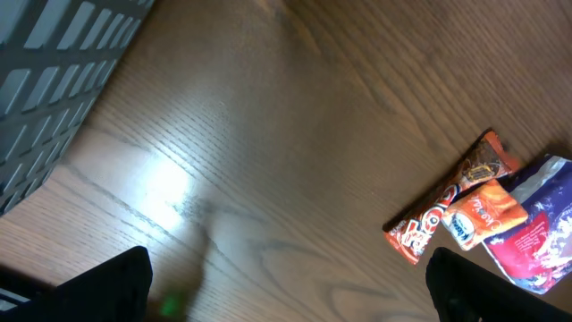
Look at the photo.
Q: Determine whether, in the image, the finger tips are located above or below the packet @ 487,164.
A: below
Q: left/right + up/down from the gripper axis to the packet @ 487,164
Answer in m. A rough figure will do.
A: right by 0.22; down by 0.07
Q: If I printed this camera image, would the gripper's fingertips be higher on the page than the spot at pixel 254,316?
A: yes
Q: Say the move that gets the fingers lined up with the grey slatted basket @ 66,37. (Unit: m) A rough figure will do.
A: left by 0.10; up by 0.07
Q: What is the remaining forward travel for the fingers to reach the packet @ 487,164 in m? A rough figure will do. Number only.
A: 0.22
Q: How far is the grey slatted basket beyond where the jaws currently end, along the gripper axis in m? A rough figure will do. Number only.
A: 0.08
